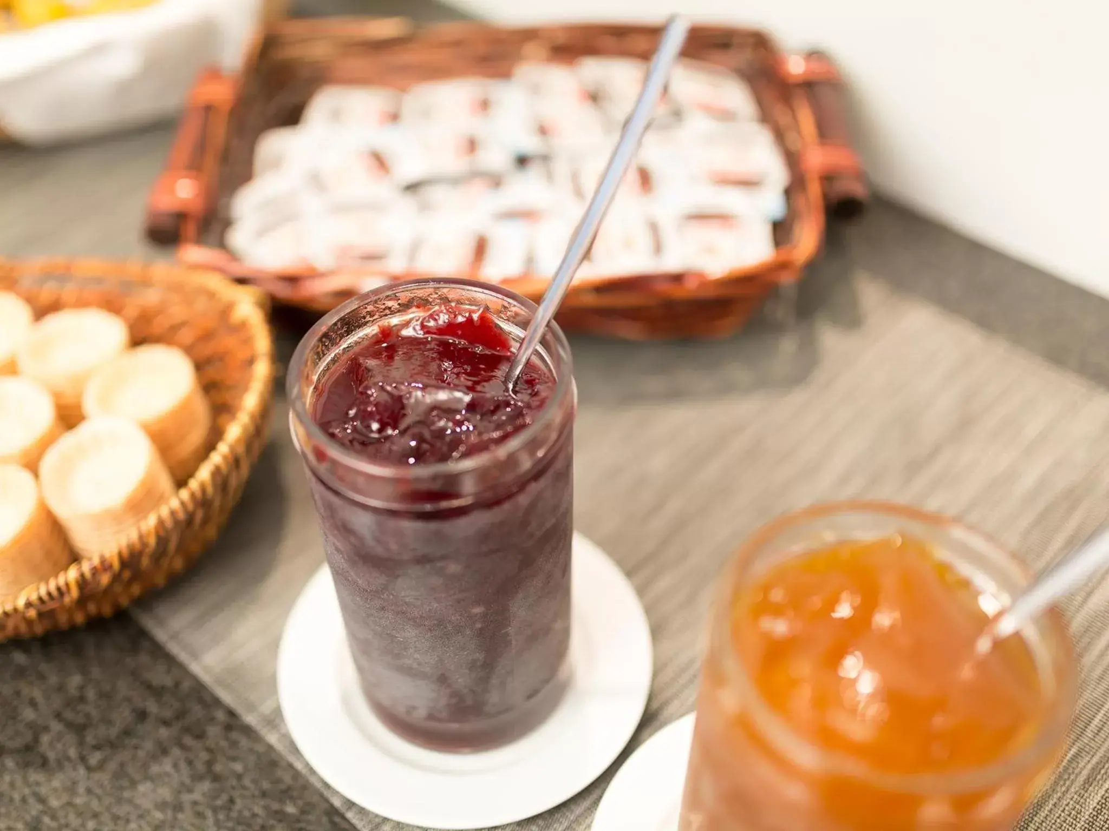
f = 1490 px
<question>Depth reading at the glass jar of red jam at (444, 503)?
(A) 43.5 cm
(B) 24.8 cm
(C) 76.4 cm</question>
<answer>A</answer>
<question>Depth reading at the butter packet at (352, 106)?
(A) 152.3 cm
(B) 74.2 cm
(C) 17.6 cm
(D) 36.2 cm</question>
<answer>B</answer>
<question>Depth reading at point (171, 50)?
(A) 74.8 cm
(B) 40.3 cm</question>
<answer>A</answer>
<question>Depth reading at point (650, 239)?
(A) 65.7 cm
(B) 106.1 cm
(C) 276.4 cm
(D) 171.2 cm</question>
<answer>A</answer>
